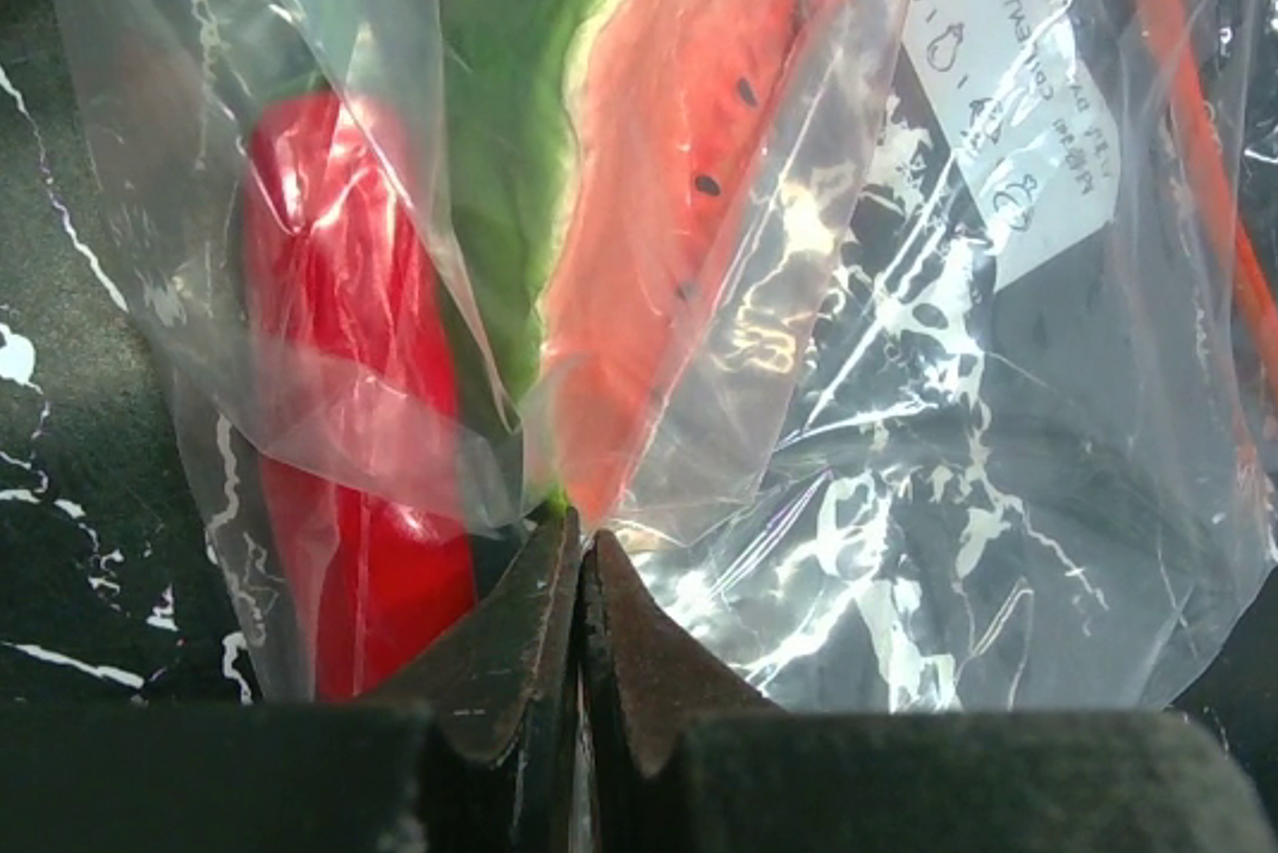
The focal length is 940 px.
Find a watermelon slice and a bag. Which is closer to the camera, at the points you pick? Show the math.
Watermelon slice: pixel (646, 8), depth ≈ 16.6 cm
Bag: pixel (1066, 426), depth ≈ 21.7 cm
Depths: 16.6 < 21.7
Closer: watermelon slice
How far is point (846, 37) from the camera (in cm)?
18.9
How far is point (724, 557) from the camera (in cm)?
18.0
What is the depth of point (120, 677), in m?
0.13
